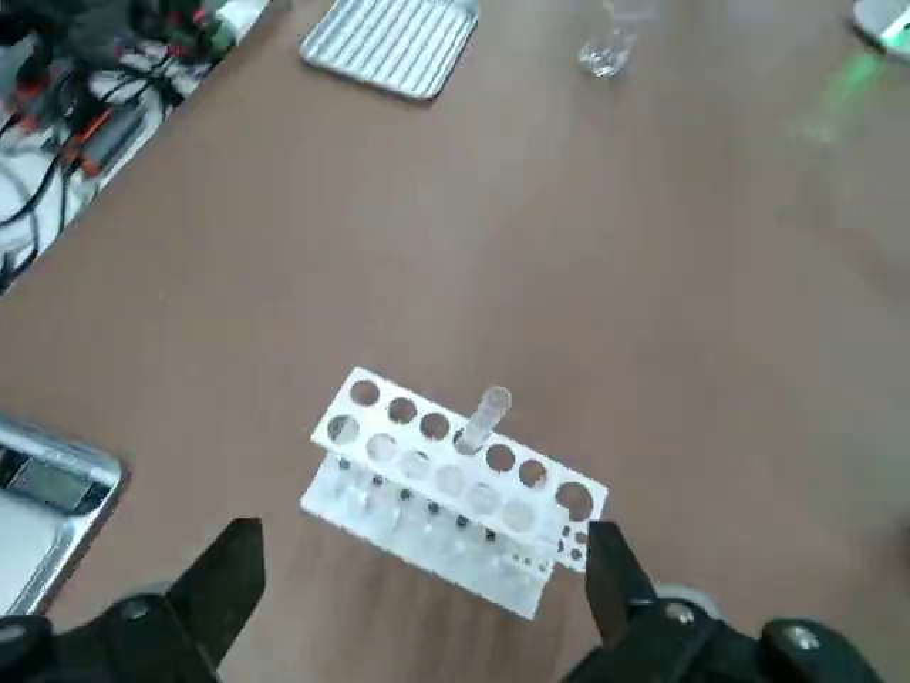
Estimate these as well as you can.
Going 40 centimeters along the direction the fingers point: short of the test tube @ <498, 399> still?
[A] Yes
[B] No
[B] No
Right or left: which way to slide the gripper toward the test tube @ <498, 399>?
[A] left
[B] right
[B] right
